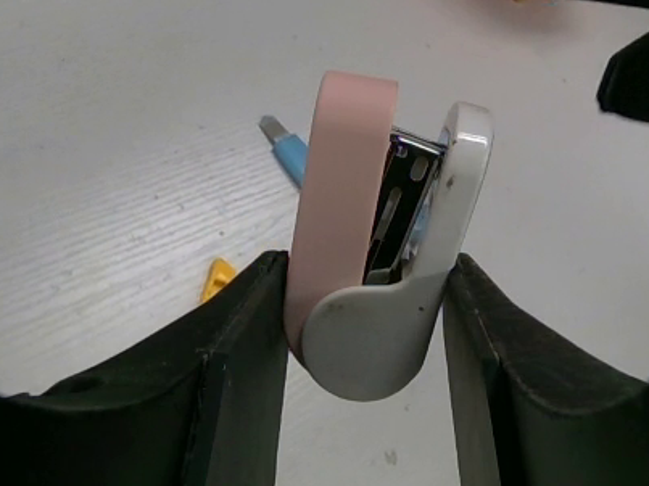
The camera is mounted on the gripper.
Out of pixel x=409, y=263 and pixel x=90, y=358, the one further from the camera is pixel x=90, y=358.
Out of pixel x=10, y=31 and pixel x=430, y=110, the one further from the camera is pixel x=430, y=110.
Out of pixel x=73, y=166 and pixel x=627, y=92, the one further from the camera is pixel x=73, y=166.
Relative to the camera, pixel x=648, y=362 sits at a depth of 41 centimeters.
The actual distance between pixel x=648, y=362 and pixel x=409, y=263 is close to 36 centimeters.
